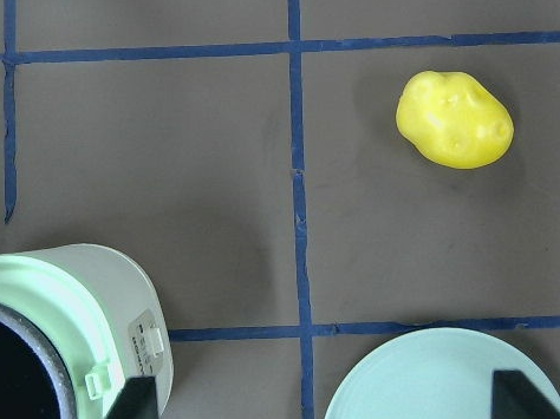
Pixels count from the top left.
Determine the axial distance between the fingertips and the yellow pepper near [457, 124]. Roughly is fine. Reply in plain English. Approximately 263 millimeters.
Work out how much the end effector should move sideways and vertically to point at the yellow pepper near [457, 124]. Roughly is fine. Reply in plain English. Slide 122 millimeters right and 82 millimeters up.
